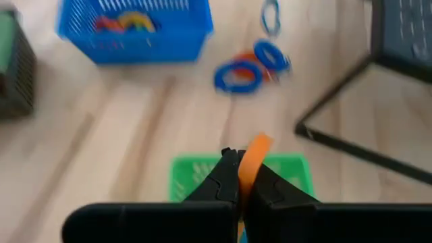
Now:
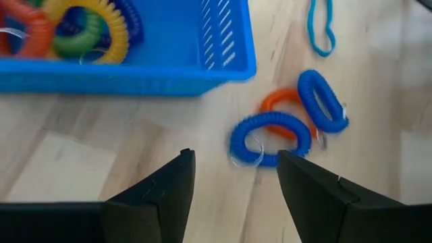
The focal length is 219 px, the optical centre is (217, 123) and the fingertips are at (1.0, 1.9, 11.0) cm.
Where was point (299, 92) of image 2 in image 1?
[254, 51]
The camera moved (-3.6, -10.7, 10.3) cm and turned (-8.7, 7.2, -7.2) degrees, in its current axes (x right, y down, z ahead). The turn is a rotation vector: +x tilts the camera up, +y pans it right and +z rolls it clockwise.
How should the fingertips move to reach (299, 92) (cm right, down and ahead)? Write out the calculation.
Match in image 1: (254, 51)
Lens distortion: small
With the camera's turn undone = (254, 51) rotated by (8.7, -7.2, 7.2) degrees = (239, 17)
Disparity in y = 17 - 92 = -75 px
Pixels from centre = 17 - 123 = -106 px
Depth = (focal length * move down - pixels from centre * move ahead) / disparity = (219 * (-10.7) - (-106) * 10.3) / (-75) = (-2343.3 - (-1091.8)) / (-75) = -1251.5 / (-75) = 16.7 cm
Right of the camera = (x - centre x) * depth / focal length = (299 - 217) * 16.7 / 219 = 6.3 cm
Down from the camera = (y - centre y) * depth / focal length = (92 - 123) * 16.7 / 219 = -2.4 cm
Offset = (right, down, depth) - fingertips = (6.3, -2.4, 16.7) - (1.0, 1.9, 11.0) = (5.3, -4.3, 5.7) cm
Between the fingers? no
